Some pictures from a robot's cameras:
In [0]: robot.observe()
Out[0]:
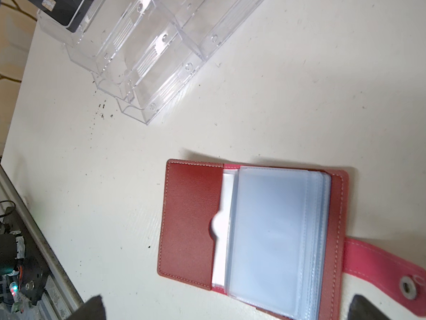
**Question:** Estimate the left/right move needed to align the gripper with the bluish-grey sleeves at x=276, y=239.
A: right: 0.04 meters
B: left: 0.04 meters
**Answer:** A

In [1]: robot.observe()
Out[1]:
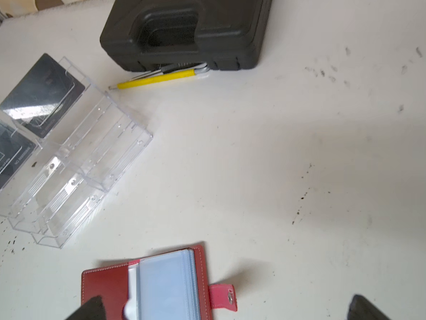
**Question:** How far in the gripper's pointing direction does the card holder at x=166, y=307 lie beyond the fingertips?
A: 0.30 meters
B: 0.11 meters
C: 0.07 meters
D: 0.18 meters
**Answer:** B

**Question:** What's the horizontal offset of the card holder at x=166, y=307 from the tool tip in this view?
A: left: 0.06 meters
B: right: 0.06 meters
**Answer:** A

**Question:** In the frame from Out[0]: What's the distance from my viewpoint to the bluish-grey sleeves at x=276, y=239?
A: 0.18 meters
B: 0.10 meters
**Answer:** A

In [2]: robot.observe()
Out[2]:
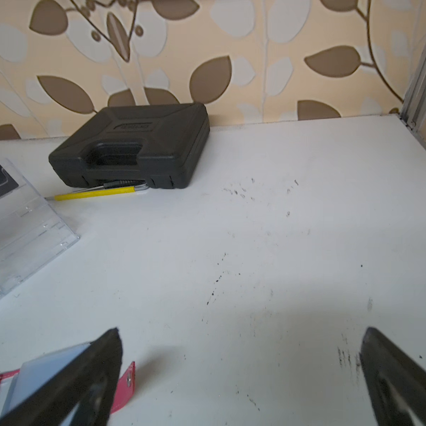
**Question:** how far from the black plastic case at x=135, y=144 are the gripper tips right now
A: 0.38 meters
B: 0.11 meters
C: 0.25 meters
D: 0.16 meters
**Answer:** A

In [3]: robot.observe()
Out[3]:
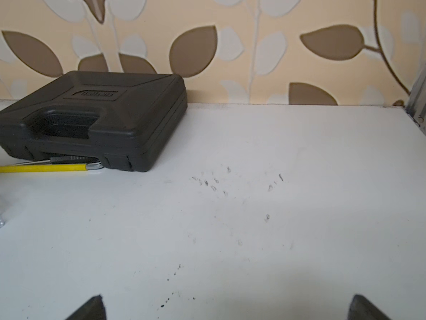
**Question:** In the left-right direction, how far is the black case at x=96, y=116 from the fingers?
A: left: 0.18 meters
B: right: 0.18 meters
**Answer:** A

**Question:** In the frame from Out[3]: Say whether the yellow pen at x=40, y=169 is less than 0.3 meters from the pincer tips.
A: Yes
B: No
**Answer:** B

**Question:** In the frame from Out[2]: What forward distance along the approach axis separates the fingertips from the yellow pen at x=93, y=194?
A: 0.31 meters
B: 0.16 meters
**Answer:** A

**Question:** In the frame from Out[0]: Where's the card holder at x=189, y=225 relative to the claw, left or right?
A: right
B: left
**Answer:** B

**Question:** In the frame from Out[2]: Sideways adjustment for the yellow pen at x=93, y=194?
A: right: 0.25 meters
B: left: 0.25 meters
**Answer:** B

